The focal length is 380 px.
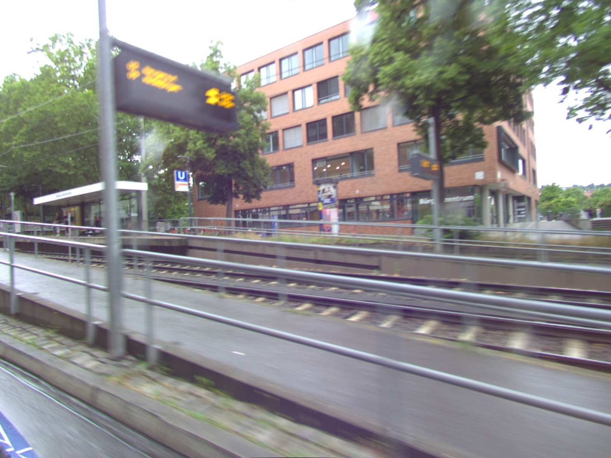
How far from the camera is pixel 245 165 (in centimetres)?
2576

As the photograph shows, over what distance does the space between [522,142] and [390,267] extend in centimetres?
3536

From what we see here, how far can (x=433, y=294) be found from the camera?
8212 millimetres

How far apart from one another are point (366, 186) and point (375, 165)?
1743mm

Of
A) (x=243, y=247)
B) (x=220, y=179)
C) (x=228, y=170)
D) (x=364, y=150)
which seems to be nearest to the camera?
(x=243, y=247)

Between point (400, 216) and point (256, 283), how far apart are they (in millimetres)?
26965

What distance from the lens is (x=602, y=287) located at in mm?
8755

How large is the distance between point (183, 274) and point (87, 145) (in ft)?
75.1

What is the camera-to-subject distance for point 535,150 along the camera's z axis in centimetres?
5281

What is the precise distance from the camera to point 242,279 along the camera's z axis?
11361 millimetres

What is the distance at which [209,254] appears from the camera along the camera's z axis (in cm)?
1644

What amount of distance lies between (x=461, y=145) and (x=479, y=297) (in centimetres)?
1334

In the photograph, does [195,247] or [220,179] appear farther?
[220,179]

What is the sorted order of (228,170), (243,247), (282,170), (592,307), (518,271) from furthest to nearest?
(282,170) > (228,170) > (243,247) > (518,271) > (592,307)

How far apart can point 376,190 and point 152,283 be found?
21952 mm

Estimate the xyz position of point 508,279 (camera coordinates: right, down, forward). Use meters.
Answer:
(5.14, 1.24, 9.82)

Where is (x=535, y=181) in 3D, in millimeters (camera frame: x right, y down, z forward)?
(30002, -6077, 50593)

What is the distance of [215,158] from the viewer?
85.4ft

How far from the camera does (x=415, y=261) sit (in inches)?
440

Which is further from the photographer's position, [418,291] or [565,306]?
[418,291]

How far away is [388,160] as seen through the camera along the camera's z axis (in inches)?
1168

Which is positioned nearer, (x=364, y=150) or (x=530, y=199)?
(x=364, y=150)

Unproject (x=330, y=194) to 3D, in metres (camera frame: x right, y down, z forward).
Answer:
(1.67, -2.21, 25.26)
